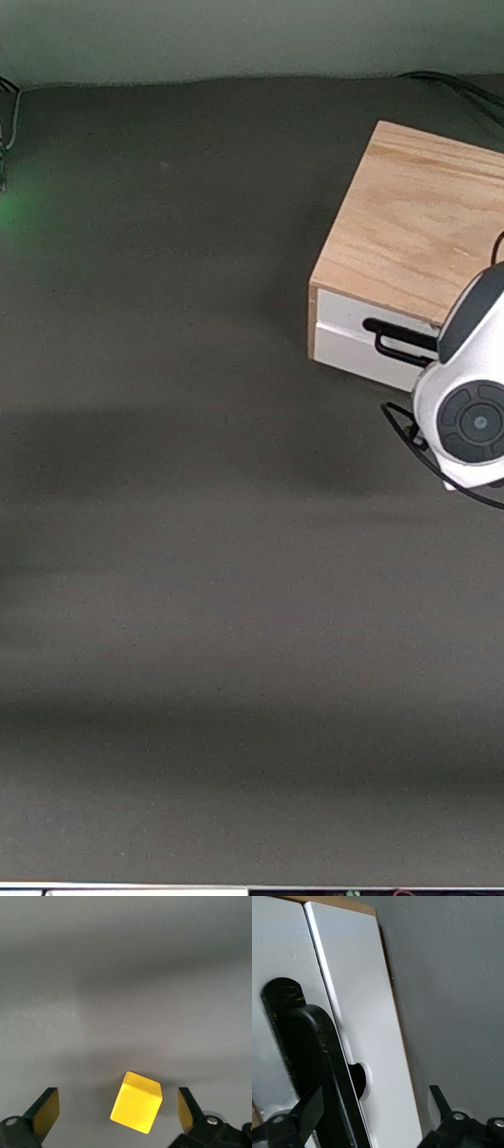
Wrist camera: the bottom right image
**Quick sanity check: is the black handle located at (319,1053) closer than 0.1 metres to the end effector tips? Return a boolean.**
true

